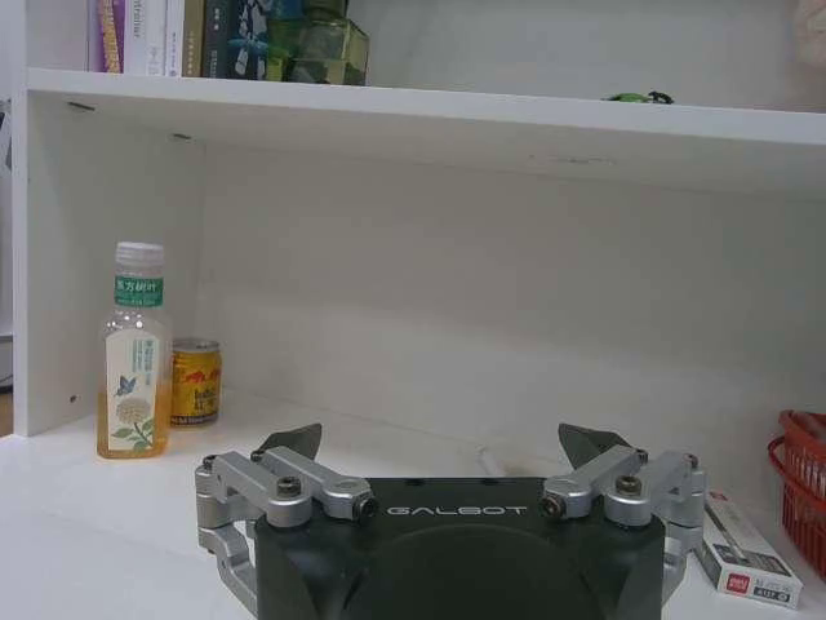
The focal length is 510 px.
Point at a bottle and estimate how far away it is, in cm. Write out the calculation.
Pixel: (136, 386)
Opposite edges: (131, 457), (143, 243)
Size in pixels = √((143 - 131)² + (457 - 243)²) = 214 px
Real size ≈ 20.2 cm
Distance = focal length × real size / size in pixels = 510 × 20.2 / 214 = 48.1 cm
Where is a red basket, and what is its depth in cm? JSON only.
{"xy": [802, 468], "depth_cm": 44.8}
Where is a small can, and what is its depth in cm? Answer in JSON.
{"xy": [196, 358], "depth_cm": 54.7}
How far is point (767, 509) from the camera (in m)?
0.54
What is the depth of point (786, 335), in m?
0.52
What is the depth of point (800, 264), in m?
0.51
